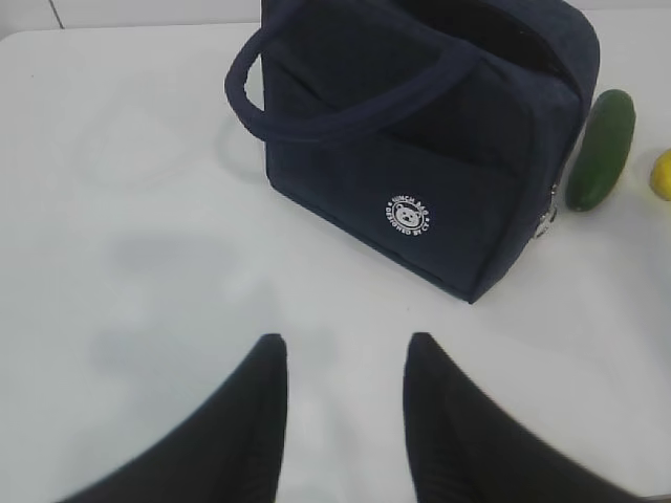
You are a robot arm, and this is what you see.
Input: Hooking the lemon and towing it rightward across the picture would take it which way, toward the centre or away from the centre?
Output: away from the centre
Input: Exchanging the white round logo with the lemon, does the lemon travel toward the image's right or left side?
Output: left
Input: The cucumber never gets reached by a sideways scan starting at the image centre if the scan goes which way, left or right?
Output: left
Input: If the robot finishes with the cucumber and moves on to the white round logo, is its sideways motion in the image to the left or right?
Output: left
